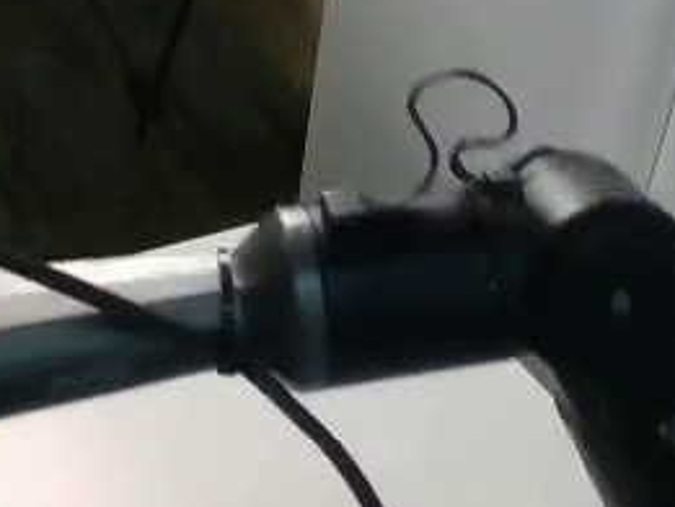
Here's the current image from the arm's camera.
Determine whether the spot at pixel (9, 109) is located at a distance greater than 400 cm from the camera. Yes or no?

no

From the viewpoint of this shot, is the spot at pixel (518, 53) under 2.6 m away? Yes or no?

yes

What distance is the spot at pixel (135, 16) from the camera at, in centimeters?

Around 298.5 cm.

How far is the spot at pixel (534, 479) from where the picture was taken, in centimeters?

Estimated at 101.3 cm.

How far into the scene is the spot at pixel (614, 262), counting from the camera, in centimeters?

Roughly 43.2 cm.

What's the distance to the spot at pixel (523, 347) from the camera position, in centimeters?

It's about 43.9 cm away.

